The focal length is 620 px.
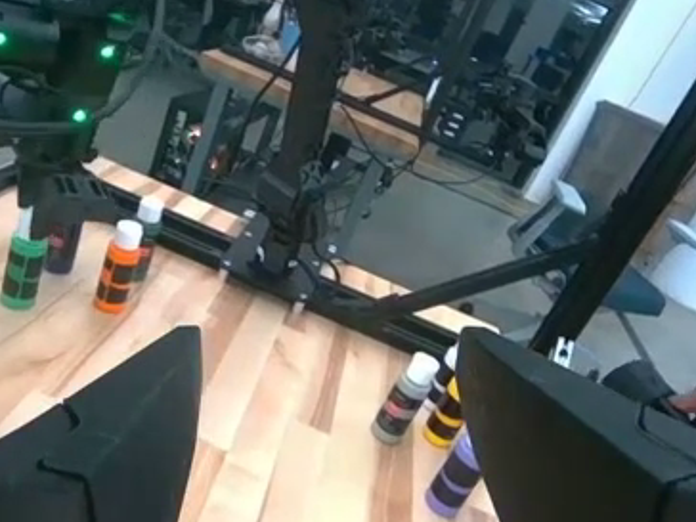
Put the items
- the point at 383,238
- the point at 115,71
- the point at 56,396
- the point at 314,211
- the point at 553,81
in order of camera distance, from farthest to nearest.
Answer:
the point at 553,81 → the point at 383,238 → the point at 314,211 → the point at 56,396 → the point at 115,71

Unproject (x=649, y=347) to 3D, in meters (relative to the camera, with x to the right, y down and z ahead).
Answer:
(1.552, 0.445, 3.387)

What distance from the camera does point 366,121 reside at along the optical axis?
2.042m

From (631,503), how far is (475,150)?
7.534 ft

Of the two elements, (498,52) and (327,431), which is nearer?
(327,431)

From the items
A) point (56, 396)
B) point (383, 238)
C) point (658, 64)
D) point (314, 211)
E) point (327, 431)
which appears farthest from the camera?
point (658, 64)

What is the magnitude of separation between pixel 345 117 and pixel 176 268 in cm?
137.3

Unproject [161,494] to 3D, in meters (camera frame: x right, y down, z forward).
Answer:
(-0.024, 0.030, 0.078)

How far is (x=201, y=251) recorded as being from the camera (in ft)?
2.675

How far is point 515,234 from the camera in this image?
274.0cm

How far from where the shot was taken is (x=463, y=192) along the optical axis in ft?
14.440

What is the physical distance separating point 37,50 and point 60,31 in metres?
0.025

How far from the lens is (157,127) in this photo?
11.576 feet

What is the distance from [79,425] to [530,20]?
180.99 inches

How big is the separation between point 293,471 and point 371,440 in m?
0.110

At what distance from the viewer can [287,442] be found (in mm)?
595

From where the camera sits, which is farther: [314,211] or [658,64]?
[658,64]

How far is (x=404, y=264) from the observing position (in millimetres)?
3107

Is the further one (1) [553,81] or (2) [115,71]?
(1) [553,81]

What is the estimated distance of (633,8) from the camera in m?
3.841

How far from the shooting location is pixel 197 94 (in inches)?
103.34

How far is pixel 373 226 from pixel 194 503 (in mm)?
2932

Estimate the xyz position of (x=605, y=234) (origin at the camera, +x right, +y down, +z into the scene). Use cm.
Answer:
(29.6, -3.2, 74.9)
